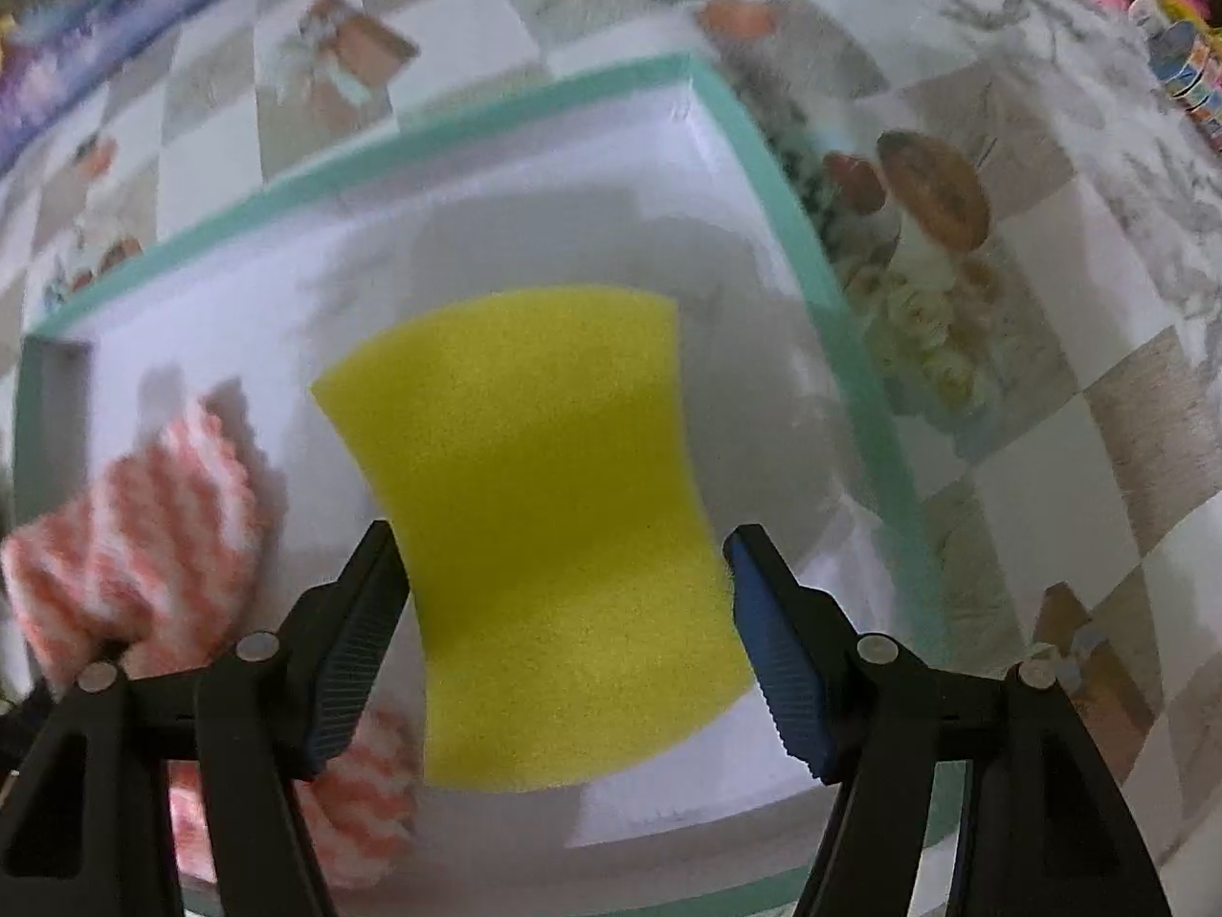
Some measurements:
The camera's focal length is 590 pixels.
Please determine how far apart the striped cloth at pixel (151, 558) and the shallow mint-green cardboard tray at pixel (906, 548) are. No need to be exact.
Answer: 0.21 m
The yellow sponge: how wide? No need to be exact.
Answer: 0.05 m wide.
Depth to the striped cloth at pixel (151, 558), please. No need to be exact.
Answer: Looks like 0.14 m.
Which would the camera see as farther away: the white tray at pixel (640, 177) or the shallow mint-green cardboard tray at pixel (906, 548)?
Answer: My answer is the white tray.
